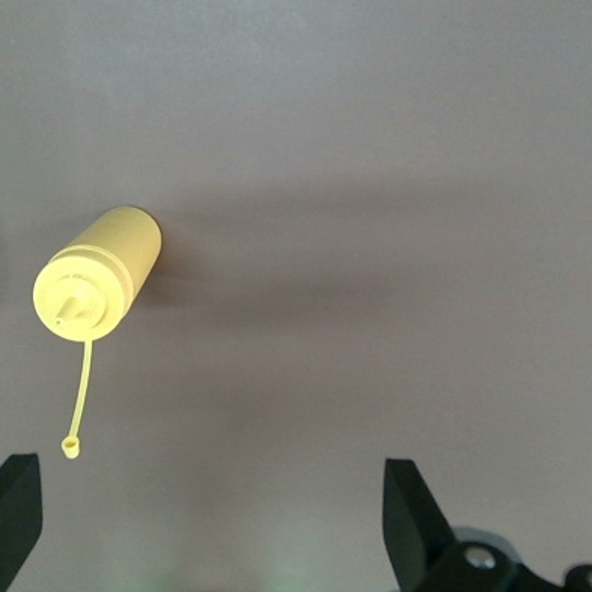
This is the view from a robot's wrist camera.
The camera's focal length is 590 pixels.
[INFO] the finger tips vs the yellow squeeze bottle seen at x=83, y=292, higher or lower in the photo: lower
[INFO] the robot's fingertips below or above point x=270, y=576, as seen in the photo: above
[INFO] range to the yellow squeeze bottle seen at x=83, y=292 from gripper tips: 0.242 m
